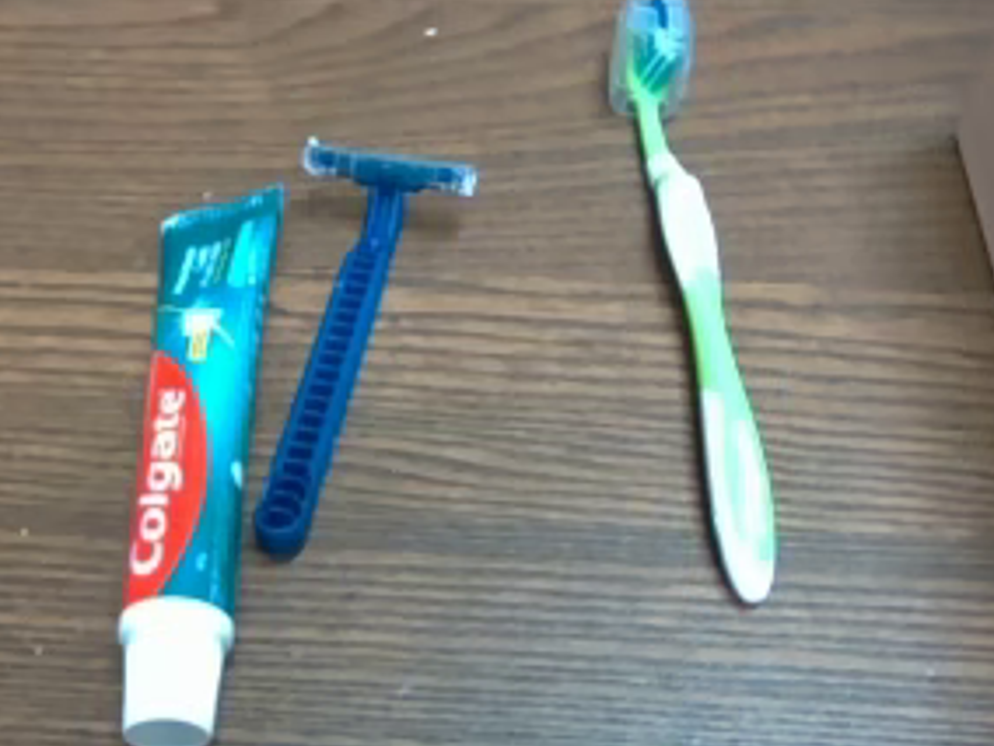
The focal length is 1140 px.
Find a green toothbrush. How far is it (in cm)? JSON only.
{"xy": [649, 85], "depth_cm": 31.1}
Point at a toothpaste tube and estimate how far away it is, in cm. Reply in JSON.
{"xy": [218, 239], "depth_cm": 26.8}
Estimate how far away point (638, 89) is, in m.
0.31
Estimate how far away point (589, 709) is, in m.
0.21
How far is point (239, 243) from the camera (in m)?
0.27
